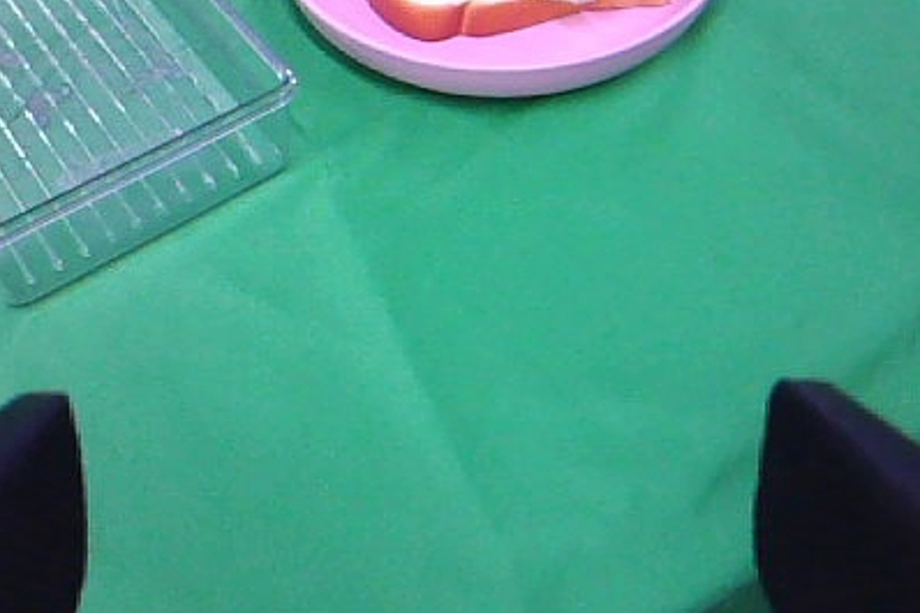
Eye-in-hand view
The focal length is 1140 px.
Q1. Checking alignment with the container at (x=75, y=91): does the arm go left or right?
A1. Left, I think.

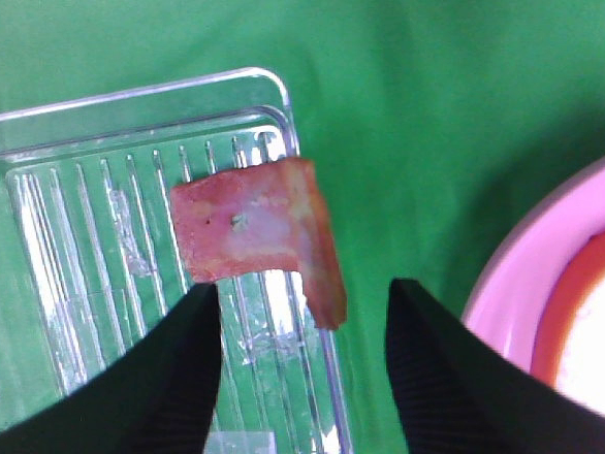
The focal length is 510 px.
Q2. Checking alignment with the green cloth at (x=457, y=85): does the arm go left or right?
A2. Right, I think.

